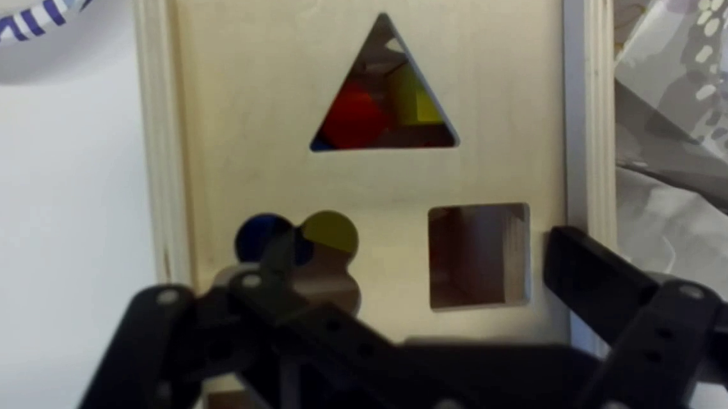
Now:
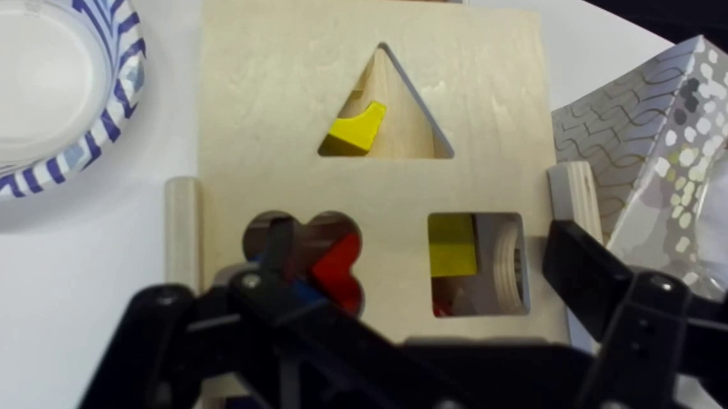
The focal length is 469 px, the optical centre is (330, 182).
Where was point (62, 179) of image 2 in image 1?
[62, 21]
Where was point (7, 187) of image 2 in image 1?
[8, 29]
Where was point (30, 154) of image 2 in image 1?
[23, 0]
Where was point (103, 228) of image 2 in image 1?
[111, 76]
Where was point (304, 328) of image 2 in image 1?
on the gripper
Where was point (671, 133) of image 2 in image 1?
out of view
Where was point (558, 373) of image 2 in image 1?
on the gripper
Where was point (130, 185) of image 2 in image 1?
[132, 31]
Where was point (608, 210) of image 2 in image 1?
[628, 20]
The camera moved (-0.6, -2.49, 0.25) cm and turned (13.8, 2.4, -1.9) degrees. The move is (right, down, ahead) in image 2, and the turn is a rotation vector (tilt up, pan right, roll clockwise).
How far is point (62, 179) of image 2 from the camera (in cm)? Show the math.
Same point in image 1: (62, 21)
Lens distortion: small
Corrected for the turn = (62, 21) rotated by (-13.8, -2.4, 1.9) degrees = (54, 129)
Parallax in y = 129 - 179 = -50 px
Pixels from centre = 129 - 182 = -53 px
Depth = (focal length · move down - pixels from centre · move ahead) / parallax = (469 · (-2.49) - (-53) · 0.25) / (-50) = (-1167.81 - (-13.25)) / (-50) = -1154.56 / (-50) = 23.1 cm
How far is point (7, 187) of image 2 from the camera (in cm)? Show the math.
Same point in image 1: (8, 29)
Lens distortion: small
Corrected for the turn = (8, 29) rotated by (-13.8, -2.4, 1.9) degrees = (-1, 134)
Parallax in y = 134 - 187 = -53 px
Pixels from centre = 134 - 182 = -48 px
Depth = (focal length · move down - pixels from centre · move ahead) / parallax = (469 · (-2.49) - (-48) · 0.25) / (-53) = (-1167.81 - (-12)) / (-53) = -1155.81 / (-53) = 21.8 cm
